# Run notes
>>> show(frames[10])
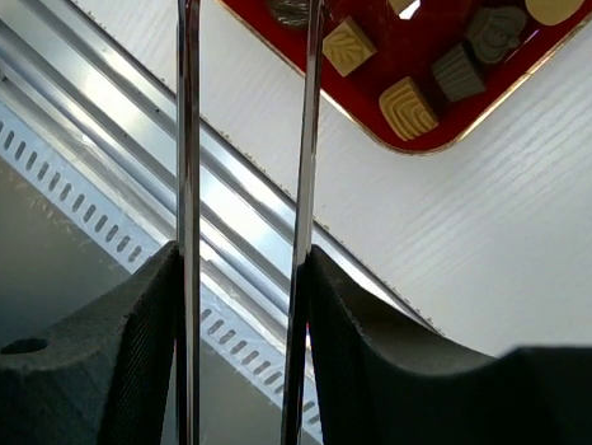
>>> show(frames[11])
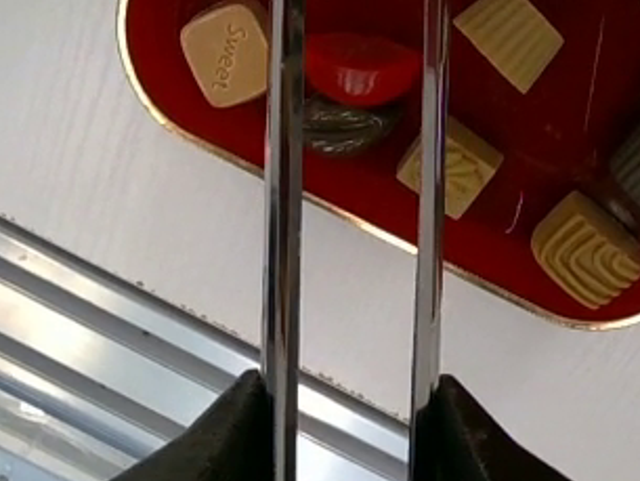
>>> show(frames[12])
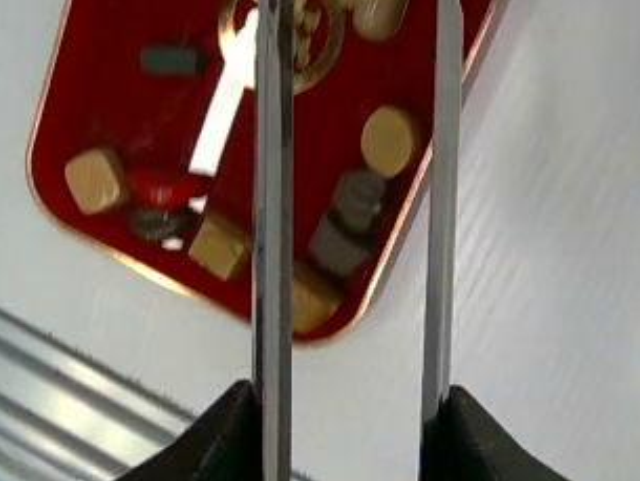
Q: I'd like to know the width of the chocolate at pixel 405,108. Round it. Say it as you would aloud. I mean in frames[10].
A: Two centimetres.
